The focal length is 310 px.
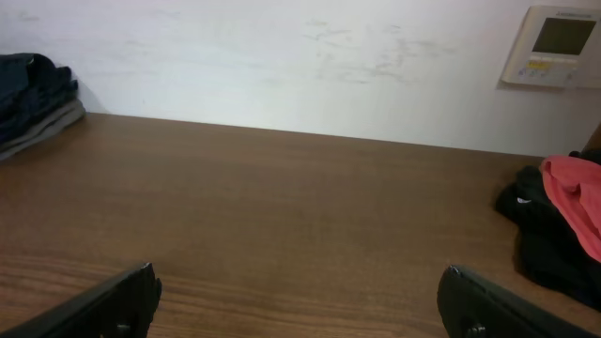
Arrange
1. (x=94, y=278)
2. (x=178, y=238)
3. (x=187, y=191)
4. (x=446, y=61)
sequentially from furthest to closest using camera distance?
(x=446, y=61) → (x=187, y=191) → (x=178, y=238) → (x=94, y=278)

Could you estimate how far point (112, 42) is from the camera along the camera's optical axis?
1.853 feet

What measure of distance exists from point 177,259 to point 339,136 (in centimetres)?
40.3

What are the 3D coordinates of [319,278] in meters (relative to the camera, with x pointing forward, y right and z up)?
(0.307, 0.022, -0.111)

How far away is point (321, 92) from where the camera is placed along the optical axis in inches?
23.11

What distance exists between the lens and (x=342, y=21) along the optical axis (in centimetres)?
52.4

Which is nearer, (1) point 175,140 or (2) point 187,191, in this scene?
(2) point 187,191

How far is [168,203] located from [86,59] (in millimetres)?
399

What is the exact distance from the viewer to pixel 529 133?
23.64 inches

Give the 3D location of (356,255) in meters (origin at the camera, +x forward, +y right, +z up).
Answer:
(0.338, 0.065, -0.098)

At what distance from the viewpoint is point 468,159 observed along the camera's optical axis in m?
0.580

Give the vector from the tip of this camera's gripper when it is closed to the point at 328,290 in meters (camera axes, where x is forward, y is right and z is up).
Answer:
(0.200, 0.030, -0.084)

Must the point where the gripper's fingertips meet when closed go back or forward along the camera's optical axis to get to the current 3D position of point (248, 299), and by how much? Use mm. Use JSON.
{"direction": "forward", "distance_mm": 186}

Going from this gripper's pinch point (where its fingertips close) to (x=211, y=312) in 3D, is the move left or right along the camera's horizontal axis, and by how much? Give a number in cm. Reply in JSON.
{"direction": "left", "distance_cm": 7.5}

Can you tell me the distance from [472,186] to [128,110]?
66.9cm

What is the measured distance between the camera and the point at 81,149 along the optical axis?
49.3 centimetres

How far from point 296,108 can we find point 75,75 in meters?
0.444

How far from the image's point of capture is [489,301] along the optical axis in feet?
0.235

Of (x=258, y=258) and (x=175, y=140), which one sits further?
(x=175, y=140)

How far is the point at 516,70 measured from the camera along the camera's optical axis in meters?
0.540

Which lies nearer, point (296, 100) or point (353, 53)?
point (353, 53)

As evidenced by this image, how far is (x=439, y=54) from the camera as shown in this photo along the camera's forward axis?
540 mm

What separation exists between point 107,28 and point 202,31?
0.177m

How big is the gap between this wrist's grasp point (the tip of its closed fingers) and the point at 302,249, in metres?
0.252

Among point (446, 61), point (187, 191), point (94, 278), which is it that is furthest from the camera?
point (446, 61)

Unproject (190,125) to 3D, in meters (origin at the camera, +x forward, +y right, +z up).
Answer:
(0.612, -0.217, 0.086)

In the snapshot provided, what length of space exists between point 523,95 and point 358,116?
307 millimetres
